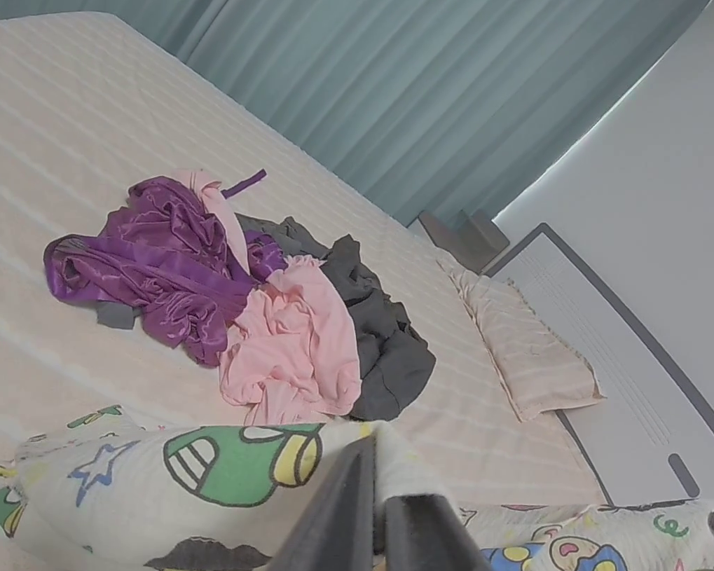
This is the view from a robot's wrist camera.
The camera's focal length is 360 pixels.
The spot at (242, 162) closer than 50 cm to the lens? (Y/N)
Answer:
N
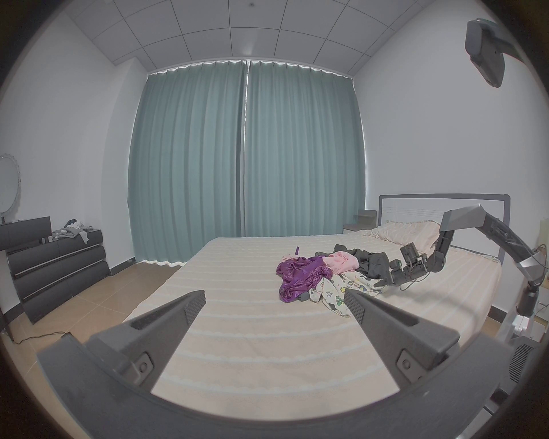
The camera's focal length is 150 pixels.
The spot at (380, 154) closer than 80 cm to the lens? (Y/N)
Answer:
N
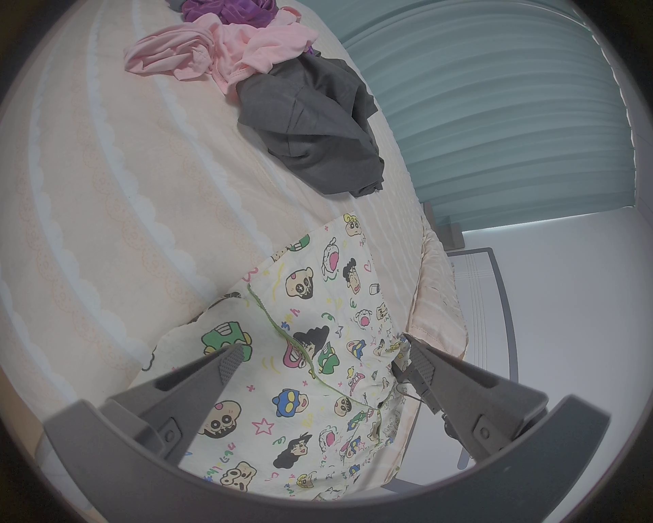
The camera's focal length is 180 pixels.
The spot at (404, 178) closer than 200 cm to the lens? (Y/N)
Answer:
Y
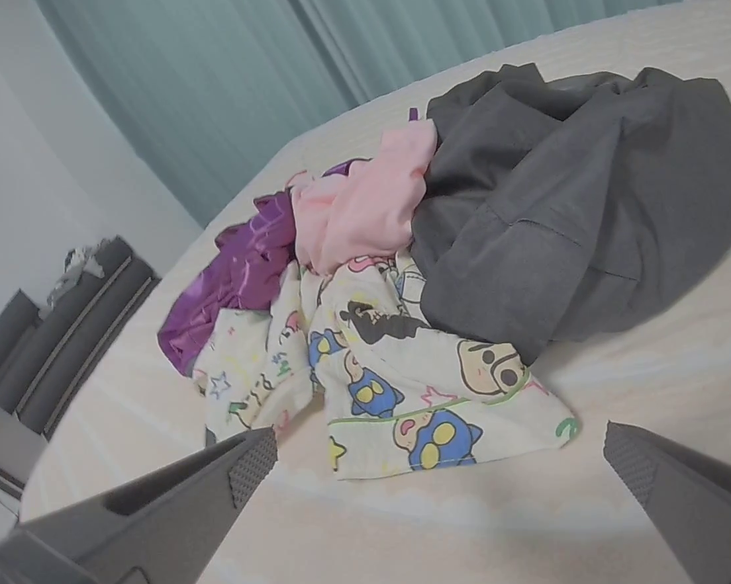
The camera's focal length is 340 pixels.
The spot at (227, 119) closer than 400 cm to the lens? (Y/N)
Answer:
Y
